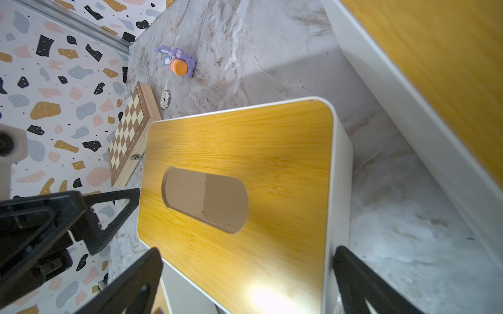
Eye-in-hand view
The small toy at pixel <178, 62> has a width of 37 millimetres.
